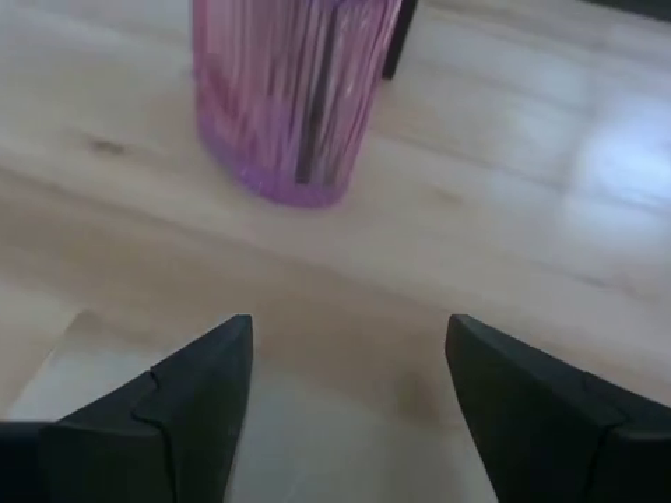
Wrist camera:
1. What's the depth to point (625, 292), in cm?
15.0 cm
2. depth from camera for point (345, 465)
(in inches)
3.9 in
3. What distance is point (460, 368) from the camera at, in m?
0.100 m
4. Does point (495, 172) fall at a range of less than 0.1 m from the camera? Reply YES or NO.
NO
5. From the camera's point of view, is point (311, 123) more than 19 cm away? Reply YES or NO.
NO
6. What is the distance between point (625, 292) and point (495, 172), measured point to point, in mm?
61 mm
